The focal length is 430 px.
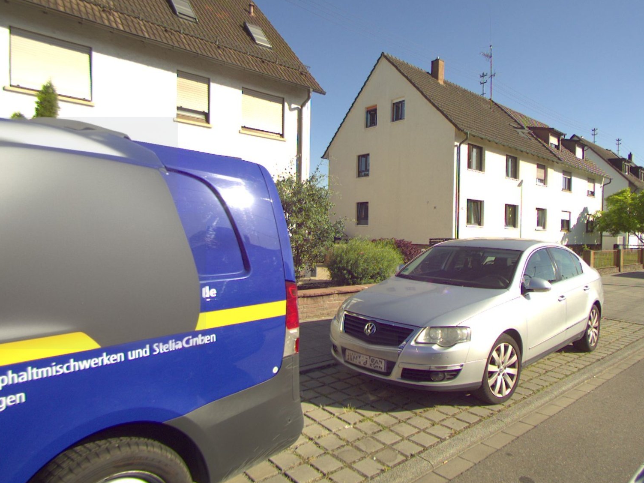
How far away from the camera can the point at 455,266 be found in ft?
19.8

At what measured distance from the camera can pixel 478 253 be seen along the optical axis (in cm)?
502

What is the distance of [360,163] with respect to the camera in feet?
82.8

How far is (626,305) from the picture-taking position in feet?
30.0

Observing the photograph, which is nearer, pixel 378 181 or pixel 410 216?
pixel 410 216

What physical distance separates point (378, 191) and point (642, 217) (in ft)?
63.9

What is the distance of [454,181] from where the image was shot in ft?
66.0

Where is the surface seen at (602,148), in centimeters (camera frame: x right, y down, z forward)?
(2806, -897, 4190)

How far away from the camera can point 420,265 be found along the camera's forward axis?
5.11 meters

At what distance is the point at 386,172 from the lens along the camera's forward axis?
23.3 meters

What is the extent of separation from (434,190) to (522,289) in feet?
56.6

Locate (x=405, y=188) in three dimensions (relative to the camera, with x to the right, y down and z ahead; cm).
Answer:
(442, -268, 2233)

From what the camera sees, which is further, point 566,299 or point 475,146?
point 475,146

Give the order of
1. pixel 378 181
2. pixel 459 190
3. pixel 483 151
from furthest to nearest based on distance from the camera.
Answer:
pixel 378 181 → pixel 483 151 → pixel 459 190

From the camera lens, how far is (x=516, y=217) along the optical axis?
24.6 meters

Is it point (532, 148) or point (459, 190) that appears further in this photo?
point (532, 148)

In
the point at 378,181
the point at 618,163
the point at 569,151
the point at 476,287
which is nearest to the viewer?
the point at 476,287

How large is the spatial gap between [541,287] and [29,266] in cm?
424

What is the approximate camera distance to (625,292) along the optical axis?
36.8 ft

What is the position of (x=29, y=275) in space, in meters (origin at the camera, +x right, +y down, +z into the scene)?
(-1.01, 0.11, 1.49)

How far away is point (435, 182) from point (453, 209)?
5.55ft

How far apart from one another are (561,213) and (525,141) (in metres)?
6.78

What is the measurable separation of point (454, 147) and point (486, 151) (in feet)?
9.43
